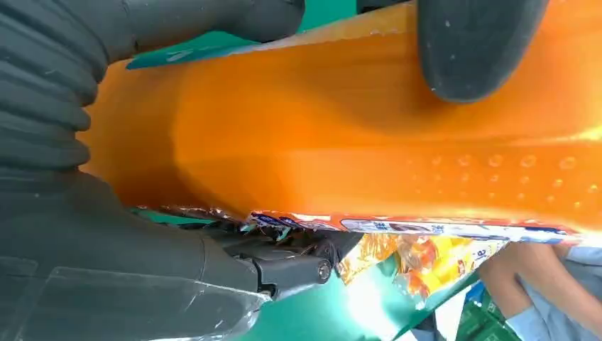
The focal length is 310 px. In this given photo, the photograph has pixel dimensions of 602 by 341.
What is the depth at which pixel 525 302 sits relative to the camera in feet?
2.09

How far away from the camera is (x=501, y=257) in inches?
25.60

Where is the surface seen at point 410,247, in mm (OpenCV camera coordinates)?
(167, 114, 467)

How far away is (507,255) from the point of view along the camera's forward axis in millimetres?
640

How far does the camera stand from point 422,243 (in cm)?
47.7

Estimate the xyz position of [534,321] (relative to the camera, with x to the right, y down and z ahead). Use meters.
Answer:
(0.484, 0.309, 0.630)

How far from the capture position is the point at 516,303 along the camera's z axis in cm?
64.2

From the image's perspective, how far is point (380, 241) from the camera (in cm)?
45.1

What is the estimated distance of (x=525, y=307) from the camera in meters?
0.64

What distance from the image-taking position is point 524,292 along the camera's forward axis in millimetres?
639

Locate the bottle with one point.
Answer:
(356,142)
